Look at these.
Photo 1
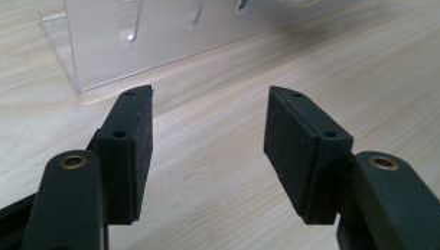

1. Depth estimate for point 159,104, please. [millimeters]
The z-distance from the camera to point 159,104 is 177 mm.
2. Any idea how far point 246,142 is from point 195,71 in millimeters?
distance from point 246,142 to point 195,71 is roughly 56 mm
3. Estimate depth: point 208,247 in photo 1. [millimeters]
Point 208,247 in photo 1 has a depth from the camera of 143 mm.
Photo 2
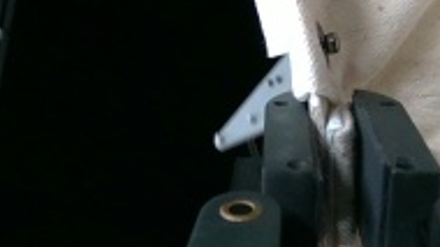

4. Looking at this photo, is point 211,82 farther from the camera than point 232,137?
yep
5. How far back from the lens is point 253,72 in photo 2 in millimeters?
The distance from the camera to point 253,72 in photo 2 is 1265 mm.
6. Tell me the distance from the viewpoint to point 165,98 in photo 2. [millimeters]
The camera is separated from point 165,98 in photo 2 by 1229 mm.
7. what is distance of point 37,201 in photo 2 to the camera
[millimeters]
By my estimate, point 37,201 in photo 2 is 1233 mm from the camera.
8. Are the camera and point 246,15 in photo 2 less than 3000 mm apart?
yep
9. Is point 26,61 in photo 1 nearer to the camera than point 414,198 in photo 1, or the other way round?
Comparing how far point 414,198 in photo 1 and point 26,61 in photo 1 are from the camera, the nearer is point 414,198 in photo 1.
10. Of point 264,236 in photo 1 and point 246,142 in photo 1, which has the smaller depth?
Looking at point 264,236 in photo 1 and point 246,142 in photo 1, what sits nearer the lens is point 264,236 in photo 1.
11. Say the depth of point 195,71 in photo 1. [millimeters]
The distance from the camera to point 195,71 in photo 1 is 198 mm.
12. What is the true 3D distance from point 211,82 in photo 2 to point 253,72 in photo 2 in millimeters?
The estimated distance from point 253,72 in photo 2 to point 211,82 in photo 2 is 109 mm.
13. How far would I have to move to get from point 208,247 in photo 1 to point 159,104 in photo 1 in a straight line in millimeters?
Point 208,247 in photo 1 and point 159,104 in photo 1 sit about 80 mm from each other.
